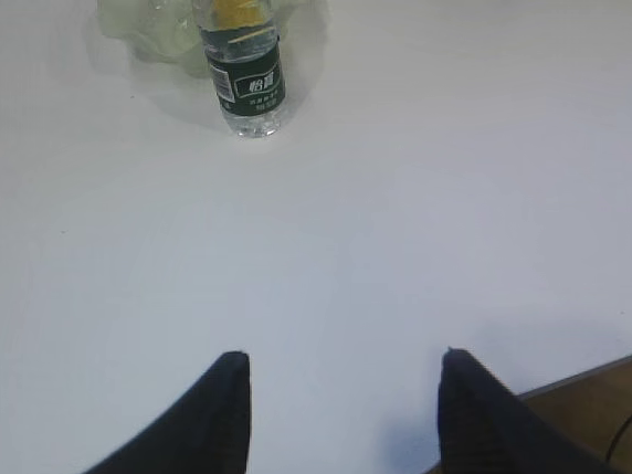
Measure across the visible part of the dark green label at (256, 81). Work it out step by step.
Real size ≈ 5.6 cm
Edges: (215, 87), (282, 78)
Apparent size = √((282 - 215)² + (87 - 78)²) = 68 px
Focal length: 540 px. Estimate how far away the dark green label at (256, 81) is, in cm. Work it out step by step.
Depth = focal length · real size / apparent size = 540 · 5.6 / 68 = 44.5 cm
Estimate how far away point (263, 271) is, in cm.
40.5
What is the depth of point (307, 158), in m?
0.470
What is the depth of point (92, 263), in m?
0.418
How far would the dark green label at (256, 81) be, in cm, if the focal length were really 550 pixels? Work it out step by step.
Depth = focal length · real size / apparent size = 550 · 5.6 / 68 = 45.3 cm
